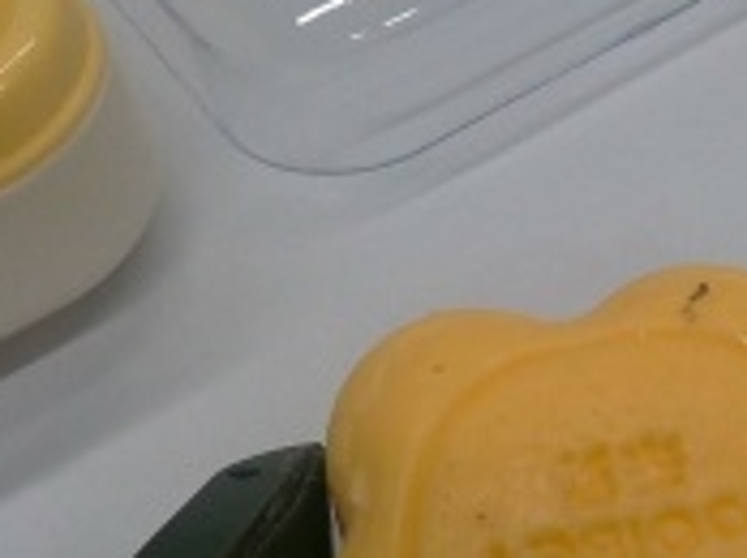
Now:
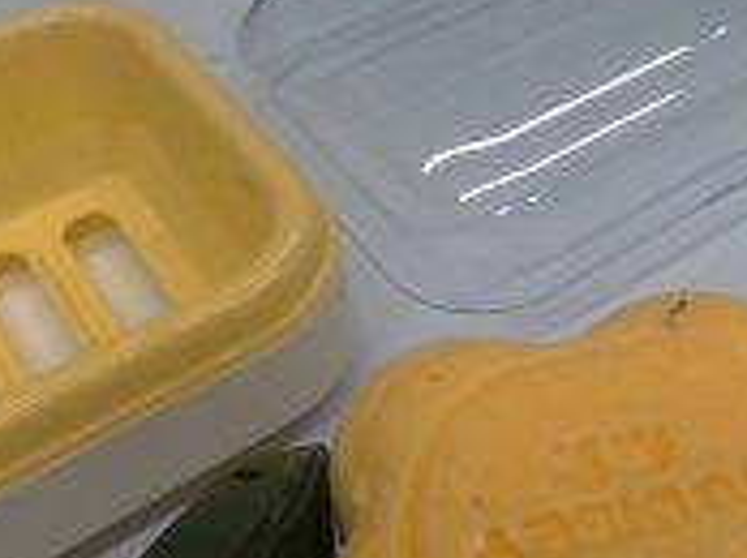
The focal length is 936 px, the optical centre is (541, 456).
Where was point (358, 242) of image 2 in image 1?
[189, 90]
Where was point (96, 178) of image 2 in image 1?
out of view
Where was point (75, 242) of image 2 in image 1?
out of view
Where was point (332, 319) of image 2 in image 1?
[97, 166]
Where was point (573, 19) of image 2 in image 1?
out of view
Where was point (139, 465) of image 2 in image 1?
out of view
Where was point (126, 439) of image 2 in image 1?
out of view
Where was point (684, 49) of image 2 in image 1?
out of view
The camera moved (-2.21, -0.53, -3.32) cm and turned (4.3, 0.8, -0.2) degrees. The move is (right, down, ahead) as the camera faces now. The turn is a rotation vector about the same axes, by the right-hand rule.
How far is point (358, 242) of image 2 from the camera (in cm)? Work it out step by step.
Same point in image 1: (189, 90)
Lens distortion: small
Without the rotation = (189, 90) rotated by (-4.3, -0.8, 0.2) degrees = (185, 166)
Shift in x = 185 − 358 = -173 px
Pixels from centre = 185 − 541 = -356 px
Depth = (focal length × move right − pixels from centre × move ahead) ÷ shift = (936 × (-2.21) − (-356) × (-3.32)) ÷ (-173) = (-2068.56 − 1181.92) ÷ (-173) = -3250.48 ÷ (-173) = 18.8 cm
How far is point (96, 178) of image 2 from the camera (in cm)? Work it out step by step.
Same point in image 1: out of view, so can't triangulate
Estimated depth ≈ 18.3 cm
